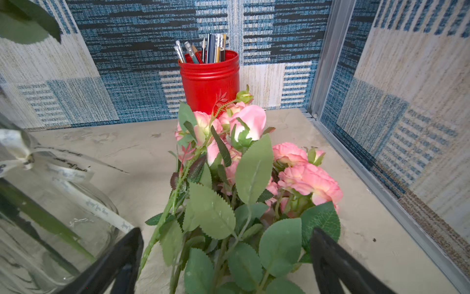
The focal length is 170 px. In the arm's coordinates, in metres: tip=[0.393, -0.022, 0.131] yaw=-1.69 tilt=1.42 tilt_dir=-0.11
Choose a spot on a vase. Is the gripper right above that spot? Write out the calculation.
Vase: pixel (50, 216)
Going straight down, the gripper lands at: (237, 290)
Offset right in the image ≈ -0.175 m
Offset up in the image ≈ 0.040 m
Image right, in the arm's axes = (cos(yaw), sin(yaw)) = (cos(-1.69), sin(-1.69)) = (-0.119, -0.993)
Image up, in the arm's axes = (-sin(yaw), cos(yaw)) = (0.993, -0.119)
Move = offset right × image right + offset up × image up = -0.175 × (-0.119, -0.993) + 0.040 × (0.993, -0.119) = (0.061, 0.169) m
Goal = tip + move = (0.393, -0.022) + (0.061, 0.169) = (0.454, 0.147) m
Length of the move = √(0.061² + 0.169²) = 0.180 m
Lined up (within 0.02 m)? 0.180 ≥ 0.02, so no
